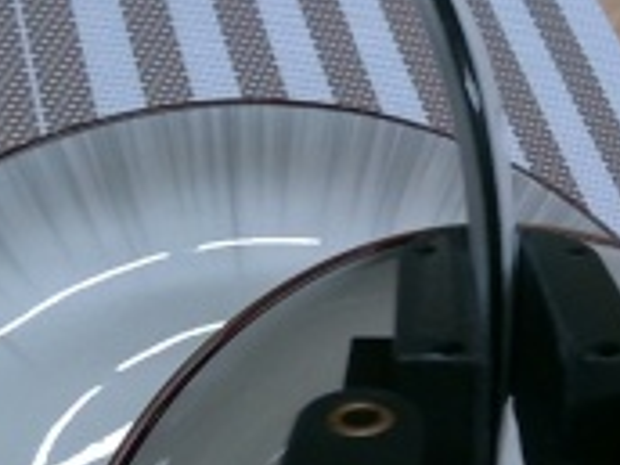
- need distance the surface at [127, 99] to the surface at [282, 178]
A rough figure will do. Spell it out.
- five centimetres
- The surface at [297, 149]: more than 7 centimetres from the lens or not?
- yes
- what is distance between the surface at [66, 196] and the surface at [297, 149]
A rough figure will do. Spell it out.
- four centimetres
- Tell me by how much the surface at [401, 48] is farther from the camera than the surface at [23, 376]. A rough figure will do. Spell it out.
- six centimetres
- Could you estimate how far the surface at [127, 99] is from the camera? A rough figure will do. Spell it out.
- nineteen centimetres
